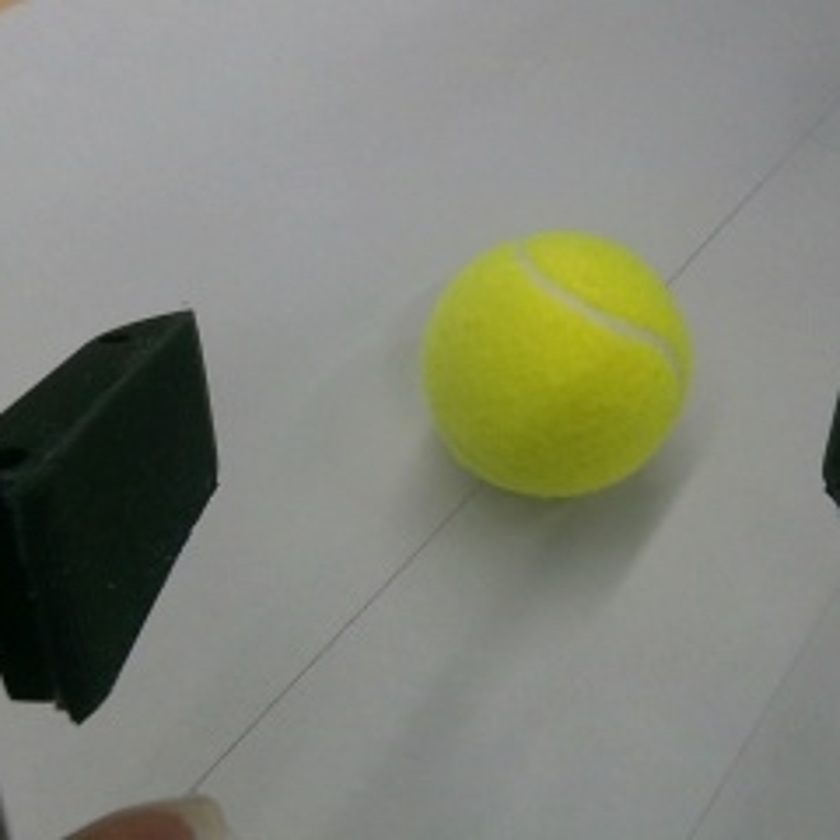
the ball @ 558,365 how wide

About 6.1 cm.

